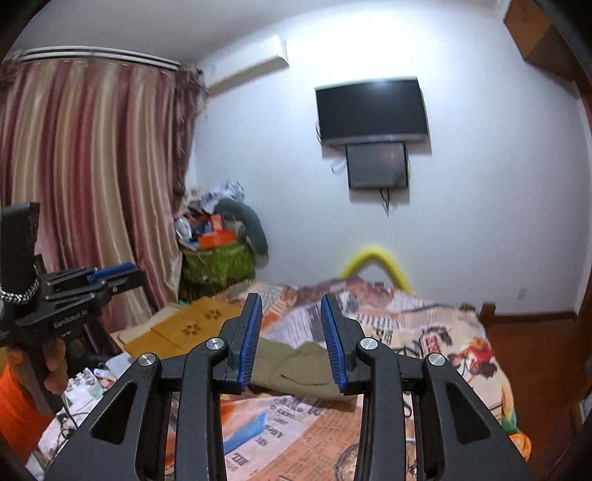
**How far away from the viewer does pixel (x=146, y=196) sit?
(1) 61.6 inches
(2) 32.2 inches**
1

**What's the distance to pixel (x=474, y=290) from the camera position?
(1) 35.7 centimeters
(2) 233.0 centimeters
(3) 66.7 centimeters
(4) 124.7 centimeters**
4

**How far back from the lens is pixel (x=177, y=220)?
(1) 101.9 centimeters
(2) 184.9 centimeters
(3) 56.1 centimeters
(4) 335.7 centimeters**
2

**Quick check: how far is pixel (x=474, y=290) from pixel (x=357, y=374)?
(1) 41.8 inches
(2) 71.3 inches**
2

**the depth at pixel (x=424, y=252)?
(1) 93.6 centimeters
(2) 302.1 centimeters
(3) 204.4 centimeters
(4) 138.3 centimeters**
4

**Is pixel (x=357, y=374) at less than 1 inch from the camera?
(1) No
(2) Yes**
1

